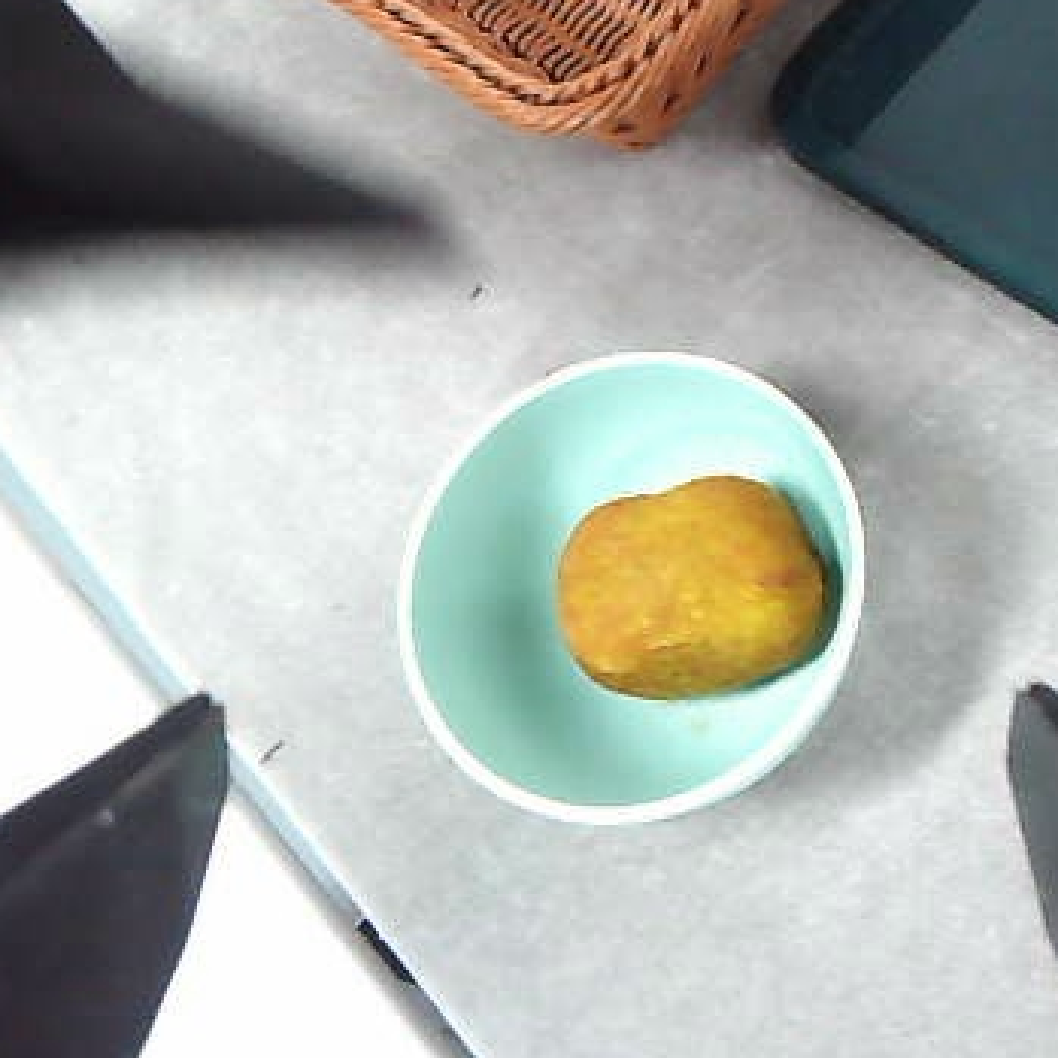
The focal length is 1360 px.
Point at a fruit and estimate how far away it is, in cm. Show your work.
Pixel: (692, 583)
Opposite edges: (561, 623), (816, 557)
Size in pixels = √((816 − 561)² + (623 − 557)²) = 263 px
True size ≈ 6.8 cm
Distance = focal length × true size / size in pixels = 1360 × 6.8 / 263 = 35.2 cm
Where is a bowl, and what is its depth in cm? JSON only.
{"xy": [610, 425], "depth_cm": 38.3}
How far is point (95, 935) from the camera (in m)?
0.097
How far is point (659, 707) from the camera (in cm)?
37.8
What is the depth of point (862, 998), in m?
0.333
